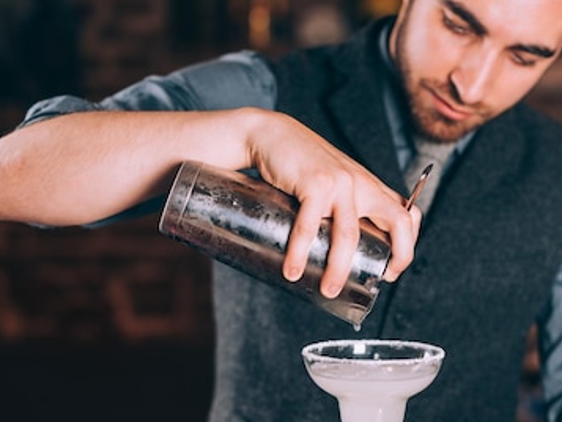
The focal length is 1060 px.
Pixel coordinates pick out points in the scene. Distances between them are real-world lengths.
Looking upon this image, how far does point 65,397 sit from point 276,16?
1490mm

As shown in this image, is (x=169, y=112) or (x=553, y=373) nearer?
(x=169, y=112)

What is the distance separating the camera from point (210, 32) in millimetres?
3740

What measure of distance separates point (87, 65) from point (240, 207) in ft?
8.64

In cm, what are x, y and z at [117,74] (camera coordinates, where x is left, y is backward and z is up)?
(57, -375, 47)

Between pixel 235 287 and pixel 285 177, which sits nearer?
pixel 285 177

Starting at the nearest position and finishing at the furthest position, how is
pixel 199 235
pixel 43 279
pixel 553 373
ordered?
pixel 199 235
pixel 553 373
pixel 43 279

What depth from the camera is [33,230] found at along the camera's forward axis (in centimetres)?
372

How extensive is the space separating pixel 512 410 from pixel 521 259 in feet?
0.99

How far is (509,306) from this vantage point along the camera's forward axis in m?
1.81

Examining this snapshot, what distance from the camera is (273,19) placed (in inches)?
145

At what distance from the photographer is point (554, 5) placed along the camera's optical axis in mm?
1679

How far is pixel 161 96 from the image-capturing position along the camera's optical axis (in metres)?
1.70

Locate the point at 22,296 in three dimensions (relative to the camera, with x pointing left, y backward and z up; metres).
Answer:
(0.91, -3.78, -0.30)

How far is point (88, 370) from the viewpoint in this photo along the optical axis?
12.1 feet

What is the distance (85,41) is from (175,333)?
3.49 ft

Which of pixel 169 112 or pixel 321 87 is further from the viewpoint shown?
pixel 321 87

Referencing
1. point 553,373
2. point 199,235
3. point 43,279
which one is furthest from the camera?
point 43,279

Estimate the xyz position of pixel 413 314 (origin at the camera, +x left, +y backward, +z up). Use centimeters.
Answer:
(-22, -177, -17)

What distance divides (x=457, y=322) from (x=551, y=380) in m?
0.20

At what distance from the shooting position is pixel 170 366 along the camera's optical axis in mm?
3666

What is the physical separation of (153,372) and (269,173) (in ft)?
8.02

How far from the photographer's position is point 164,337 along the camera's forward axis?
3779 millimetres
